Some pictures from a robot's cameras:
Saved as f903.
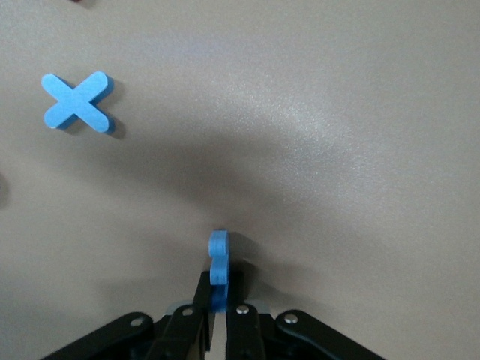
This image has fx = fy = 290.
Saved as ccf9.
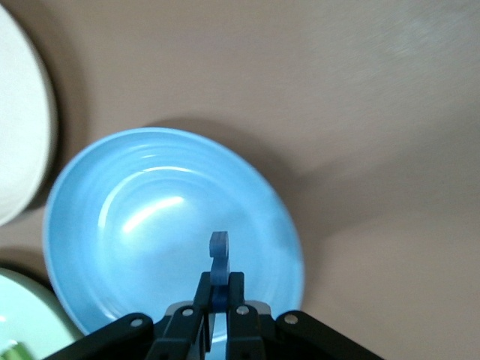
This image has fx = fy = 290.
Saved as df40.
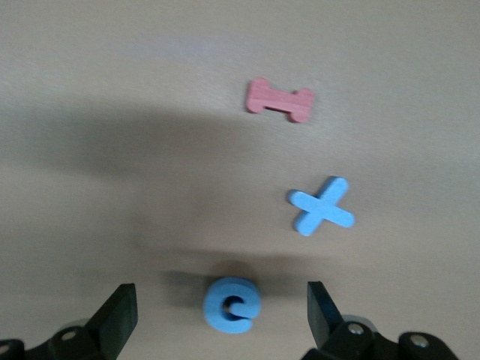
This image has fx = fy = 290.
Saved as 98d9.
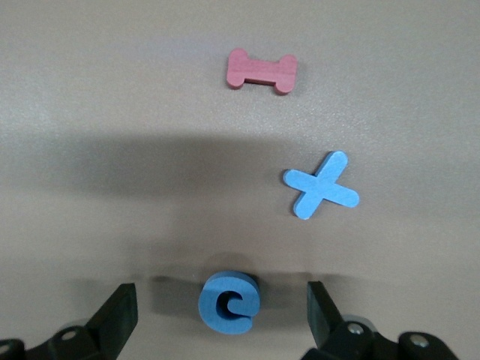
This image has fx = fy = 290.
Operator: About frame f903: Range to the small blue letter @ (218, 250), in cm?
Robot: 14.0 cm
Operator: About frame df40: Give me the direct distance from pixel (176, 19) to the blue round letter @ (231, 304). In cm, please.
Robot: 15.2 cm
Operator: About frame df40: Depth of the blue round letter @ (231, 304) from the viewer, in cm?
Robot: 16.3 cm
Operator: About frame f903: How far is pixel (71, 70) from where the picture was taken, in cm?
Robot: 14.1 cm
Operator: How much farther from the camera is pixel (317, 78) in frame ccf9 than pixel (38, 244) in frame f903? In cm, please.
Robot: 3.2 cm
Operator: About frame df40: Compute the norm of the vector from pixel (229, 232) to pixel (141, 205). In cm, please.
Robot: 5.0 cm
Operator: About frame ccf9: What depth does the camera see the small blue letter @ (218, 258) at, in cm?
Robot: 14.6 cm
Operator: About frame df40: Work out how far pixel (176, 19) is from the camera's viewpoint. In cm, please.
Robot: 14.0 cm
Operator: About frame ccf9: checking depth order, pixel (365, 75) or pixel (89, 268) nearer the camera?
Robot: pixel (365, 75)
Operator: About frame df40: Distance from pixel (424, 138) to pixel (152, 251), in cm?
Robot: 16.5 cm
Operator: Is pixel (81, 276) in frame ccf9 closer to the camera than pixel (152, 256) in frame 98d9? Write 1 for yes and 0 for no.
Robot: 0
